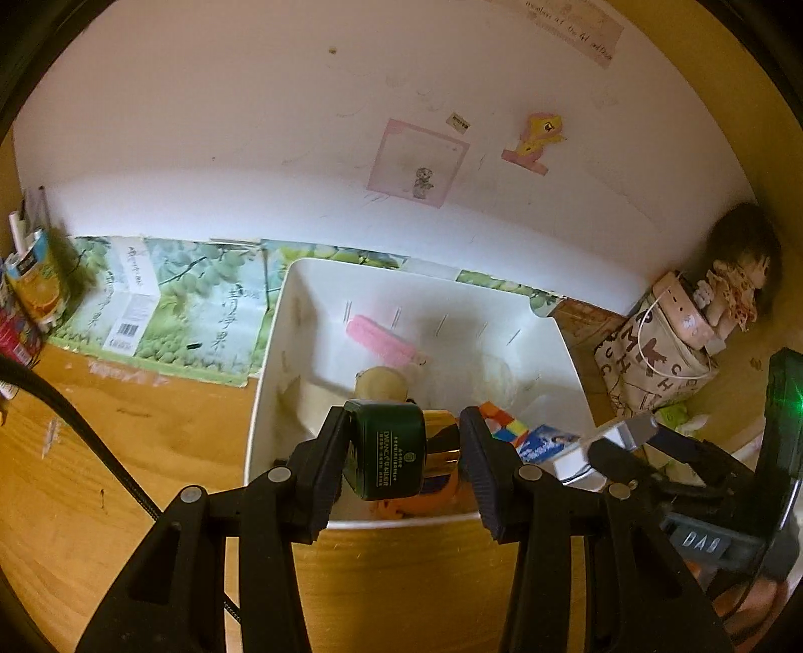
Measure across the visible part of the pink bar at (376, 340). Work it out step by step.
True size: about 8.8 cm
Opposite edges: (347, 323), (413, 362)
Size in pixels = sqrt((413 - 347)^2 + (362 - 323)^2) = 77 px
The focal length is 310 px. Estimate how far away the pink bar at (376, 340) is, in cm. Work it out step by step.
Distance from the camera = focal length * true size / size in pixels = 310 * 8.8 / 77 = 35.4 cm
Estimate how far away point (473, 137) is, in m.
0.214
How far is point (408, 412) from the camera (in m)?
0.106
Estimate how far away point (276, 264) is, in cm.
29.9
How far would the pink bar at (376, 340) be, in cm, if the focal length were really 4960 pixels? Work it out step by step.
Distance from the camera = focal length * true size / size in pixels = 4960 * 8.8 / 77 = 566.9 cm
